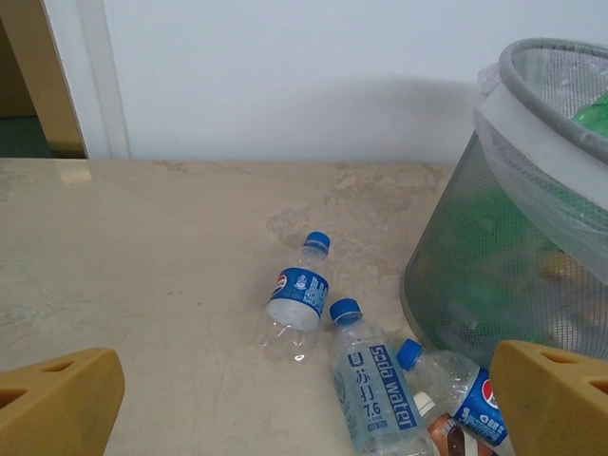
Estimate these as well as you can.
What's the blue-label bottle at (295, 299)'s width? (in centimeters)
The blue-label bottle at (295, 299) has a width of 5.7 centimeters.

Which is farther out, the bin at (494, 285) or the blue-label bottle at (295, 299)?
Comparing the bin at (494, 285) with the blue-label bottle at (295, 299), the object at greater depth is the blue-label bottle.

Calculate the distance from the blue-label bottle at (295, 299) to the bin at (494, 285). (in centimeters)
The Euclidean distance from the blue-label bottle at (295, 299) to the bin at (494, 285) measures 18.1 centimeters.

